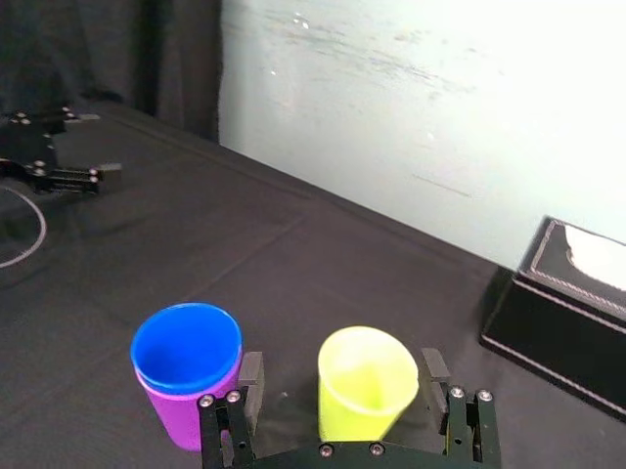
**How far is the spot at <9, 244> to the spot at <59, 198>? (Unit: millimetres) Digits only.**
103

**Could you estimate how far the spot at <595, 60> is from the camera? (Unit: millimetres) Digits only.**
539

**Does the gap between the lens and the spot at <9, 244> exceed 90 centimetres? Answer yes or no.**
No.

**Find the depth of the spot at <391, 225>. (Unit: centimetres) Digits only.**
53.6

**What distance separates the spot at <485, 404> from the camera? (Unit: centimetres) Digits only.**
14.6

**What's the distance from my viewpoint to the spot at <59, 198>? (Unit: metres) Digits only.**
0.505

